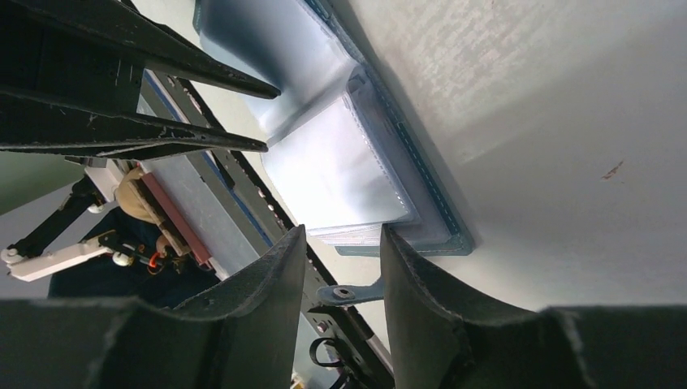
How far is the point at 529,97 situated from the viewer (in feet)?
0.292

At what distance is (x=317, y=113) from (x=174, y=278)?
0.979 meters

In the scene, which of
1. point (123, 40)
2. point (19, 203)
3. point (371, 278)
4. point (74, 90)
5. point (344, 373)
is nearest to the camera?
point (123, 40)

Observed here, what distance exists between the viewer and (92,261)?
953mm

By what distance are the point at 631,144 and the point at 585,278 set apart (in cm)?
4.7

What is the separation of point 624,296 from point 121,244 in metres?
1.052

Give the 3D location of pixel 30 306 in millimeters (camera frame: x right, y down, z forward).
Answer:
(-30, 11, 34)

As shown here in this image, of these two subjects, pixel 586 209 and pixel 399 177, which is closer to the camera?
pixel 586 209

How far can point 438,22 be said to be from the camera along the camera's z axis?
0.096m

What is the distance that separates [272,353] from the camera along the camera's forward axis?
8.0cm

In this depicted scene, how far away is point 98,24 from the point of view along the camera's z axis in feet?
0.412

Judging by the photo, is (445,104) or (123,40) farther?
(123,40)

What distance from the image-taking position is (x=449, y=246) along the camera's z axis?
13.9 centimetres

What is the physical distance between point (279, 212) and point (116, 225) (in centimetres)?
89.3

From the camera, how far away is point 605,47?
0.072 meters

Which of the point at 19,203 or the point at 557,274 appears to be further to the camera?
the point at 19,203

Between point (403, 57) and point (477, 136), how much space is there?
0.034m

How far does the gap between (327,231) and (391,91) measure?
8.7 cm

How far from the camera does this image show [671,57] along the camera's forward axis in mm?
66

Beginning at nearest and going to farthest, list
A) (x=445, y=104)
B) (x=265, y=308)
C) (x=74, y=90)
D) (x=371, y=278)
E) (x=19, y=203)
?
(x=265, y=308)
(x=445, y=104)
(x=74, y=90)
(x=371, y=278)
(x=19, y=203)

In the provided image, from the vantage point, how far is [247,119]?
225 millimetres

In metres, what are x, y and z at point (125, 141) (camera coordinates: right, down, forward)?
(-0.086, -0.021, 0.137)

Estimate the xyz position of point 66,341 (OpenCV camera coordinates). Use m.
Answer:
(-0.025, 0.013, 0.031)
